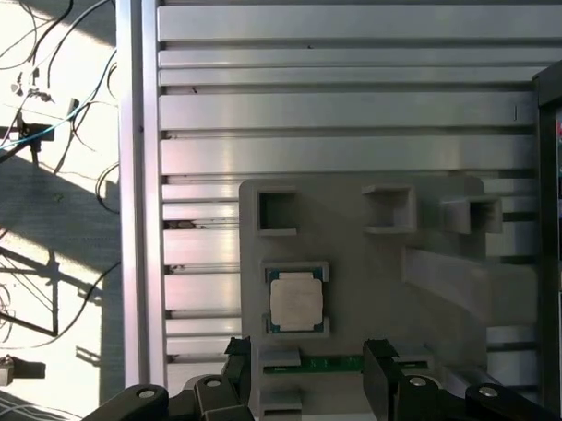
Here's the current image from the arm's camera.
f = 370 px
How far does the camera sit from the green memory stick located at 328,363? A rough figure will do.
Its depth is about 12 in.
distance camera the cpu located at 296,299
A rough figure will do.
12 in from the camera.
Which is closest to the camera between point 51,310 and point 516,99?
Looks like point 516,99.
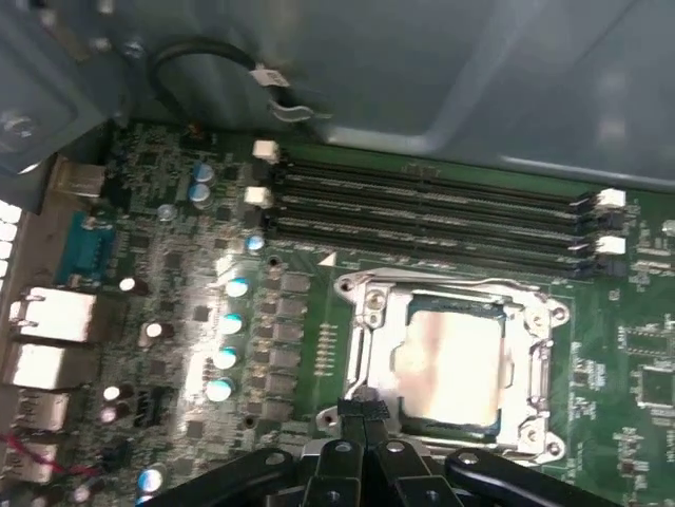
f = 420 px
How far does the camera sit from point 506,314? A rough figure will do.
Its depth is about 7 in.
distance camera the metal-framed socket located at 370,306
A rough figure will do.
7 in from the camera.
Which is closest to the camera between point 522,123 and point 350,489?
Looks like point 350,489.
